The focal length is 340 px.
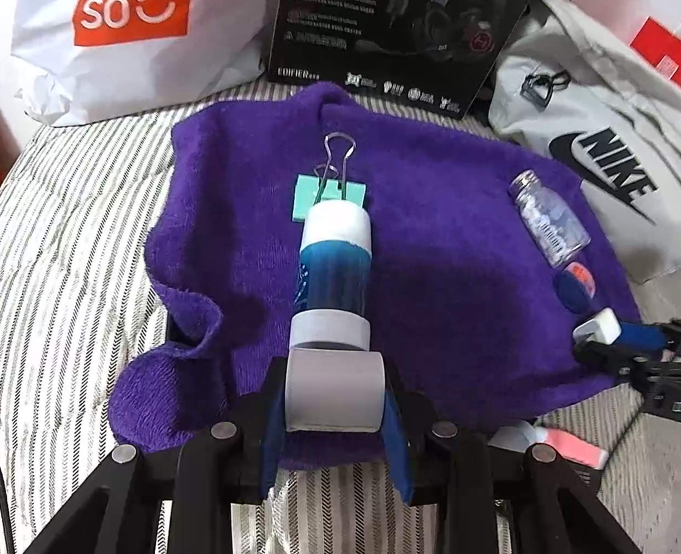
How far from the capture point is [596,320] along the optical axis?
7.30 inches

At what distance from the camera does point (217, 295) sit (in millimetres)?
154

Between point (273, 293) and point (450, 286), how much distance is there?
106mm

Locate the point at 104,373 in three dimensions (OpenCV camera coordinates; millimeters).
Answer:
(-117, 48, 131)

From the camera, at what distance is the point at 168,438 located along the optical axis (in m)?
0.095

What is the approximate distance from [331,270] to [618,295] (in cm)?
24.7

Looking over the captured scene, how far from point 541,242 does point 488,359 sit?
11.8cm

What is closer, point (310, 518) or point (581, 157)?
point (310, 518)

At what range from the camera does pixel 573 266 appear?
0.218 m

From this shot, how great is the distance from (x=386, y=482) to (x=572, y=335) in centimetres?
17.4

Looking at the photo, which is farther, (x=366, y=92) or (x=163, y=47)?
(x=366, y=92)

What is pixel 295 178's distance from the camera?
0.209m

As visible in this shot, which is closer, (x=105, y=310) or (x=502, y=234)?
(x=105, y=310)

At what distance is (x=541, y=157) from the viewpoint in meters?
0.257

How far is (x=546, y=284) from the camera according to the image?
0.726 ft

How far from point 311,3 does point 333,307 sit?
0.244 meters

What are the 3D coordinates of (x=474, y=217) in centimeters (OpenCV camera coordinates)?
(10.0, -4.5, 23.4)

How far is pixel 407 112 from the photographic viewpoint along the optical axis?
0.975ft

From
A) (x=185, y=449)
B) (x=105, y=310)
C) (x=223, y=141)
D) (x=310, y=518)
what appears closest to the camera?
(x=185, y=449)

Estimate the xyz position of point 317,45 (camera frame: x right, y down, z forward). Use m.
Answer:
(-0.018, -0.201, 0.240)

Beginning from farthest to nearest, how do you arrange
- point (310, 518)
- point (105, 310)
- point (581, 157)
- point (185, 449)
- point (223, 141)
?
1. point (581, 157)
2. point (223, 141)
3. point (105, 310)
4. point (310, 518)
5. point (185, 449)

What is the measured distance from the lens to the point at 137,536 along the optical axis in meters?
0.045

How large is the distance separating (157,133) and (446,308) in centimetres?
24.2
